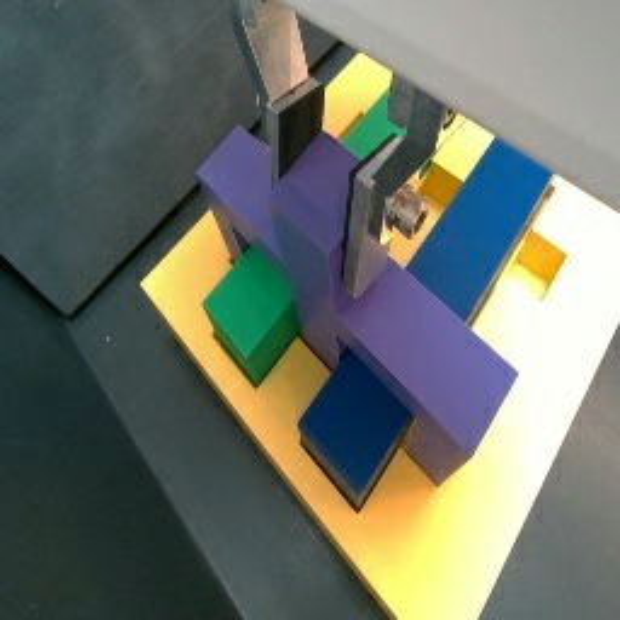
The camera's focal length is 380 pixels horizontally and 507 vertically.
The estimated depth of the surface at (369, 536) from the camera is 178 millimeters.
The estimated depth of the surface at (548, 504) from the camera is 222 millimeters.
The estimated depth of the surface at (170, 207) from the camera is 331 millimeters.
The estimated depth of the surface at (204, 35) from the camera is 332 millimeters.
